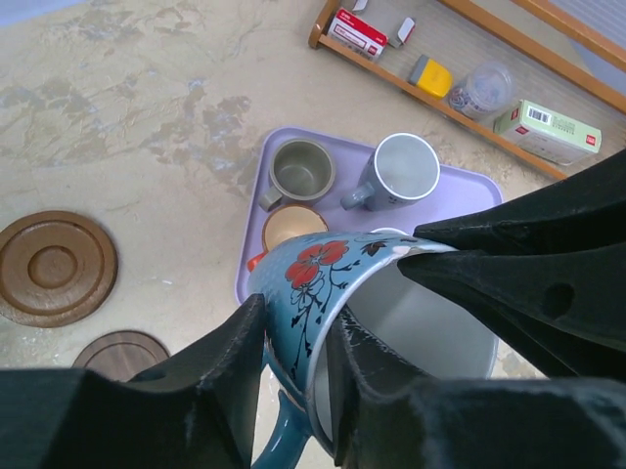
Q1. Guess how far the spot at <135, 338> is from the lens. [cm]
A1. ~36 cm

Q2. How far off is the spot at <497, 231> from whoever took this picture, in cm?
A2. ~11 cm

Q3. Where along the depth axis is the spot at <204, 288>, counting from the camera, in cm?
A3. ~39 cm

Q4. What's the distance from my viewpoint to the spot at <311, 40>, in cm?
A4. ~46 cm

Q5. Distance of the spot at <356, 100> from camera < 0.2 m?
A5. no

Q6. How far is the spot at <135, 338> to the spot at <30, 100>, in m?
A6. ~0.27 m

